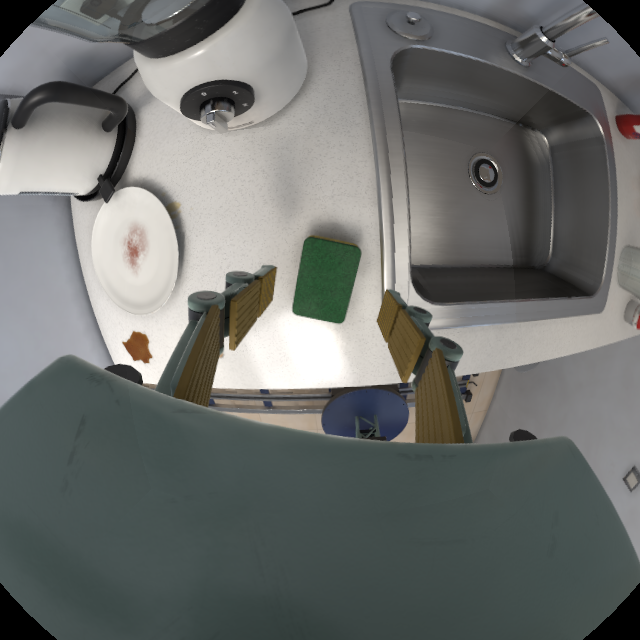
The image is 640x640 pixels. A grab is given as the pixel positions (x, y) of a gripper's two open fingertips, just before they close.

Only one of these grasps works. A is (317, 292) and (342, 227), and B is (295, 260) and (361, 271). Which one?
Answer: B

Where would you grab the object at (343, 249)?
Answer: [[291, 270], [360, 284]]

